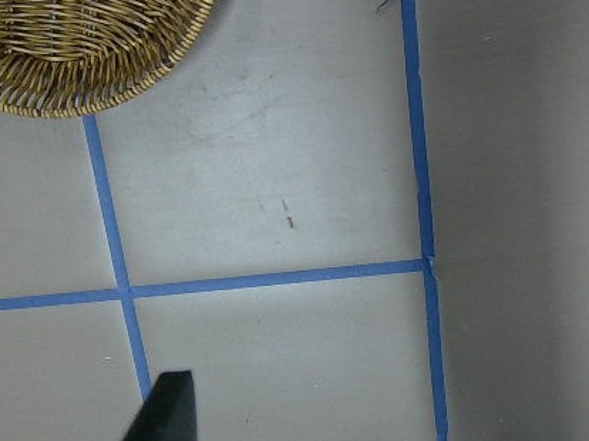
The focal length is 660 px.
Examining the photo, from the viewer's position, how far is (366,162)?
47.7 cm

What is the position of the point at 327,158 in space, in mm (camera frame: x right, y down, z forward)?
(24, -45, 479)

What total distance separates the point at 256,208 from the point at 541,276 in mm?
221

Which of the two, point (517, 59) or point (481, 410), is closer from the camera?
point (517, 59)

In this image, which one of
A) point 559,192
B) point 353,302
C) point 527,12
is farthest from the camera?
point 353,302

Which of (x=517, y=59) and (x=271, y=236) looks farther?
(x=271, y=236)

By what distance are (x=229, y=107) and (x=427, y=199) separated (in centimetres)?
16.0

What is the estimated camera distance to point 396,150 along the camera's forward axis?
18.60 inches

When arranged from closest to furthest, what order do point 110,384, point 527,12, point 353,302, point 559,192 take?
point 527,12 → point 559,192 → point 353,302 → point 110,384

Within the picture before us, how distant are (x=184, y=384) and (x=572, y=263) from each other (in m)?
0.415

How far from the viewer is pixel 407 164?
0.475 m

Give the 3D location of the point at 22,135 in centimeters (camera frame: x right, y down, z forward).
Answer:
(-20.0, -6.3, 49.3)

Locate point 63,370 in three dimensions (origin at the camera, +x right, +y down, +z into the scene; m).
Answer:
(-0.187, 0.121, 0.555)

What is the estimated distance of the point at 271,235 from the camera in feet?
1.647

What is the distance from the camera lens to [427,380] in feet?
1.739

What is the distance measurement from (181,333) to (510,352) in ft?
0.850

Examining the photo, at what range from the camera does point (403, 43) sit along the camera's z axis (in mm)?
448

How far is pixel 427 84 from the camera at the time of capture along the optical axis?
45.5cm

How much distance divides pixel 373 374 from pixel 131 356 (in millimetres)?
194

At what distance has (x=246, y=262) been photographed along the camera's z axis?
1.676ft

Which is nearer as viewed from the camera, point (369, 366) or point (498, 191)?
point (498, 191)

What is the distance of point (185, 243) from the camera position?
510mm

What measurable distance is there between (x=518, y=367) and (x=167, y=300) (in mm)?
281
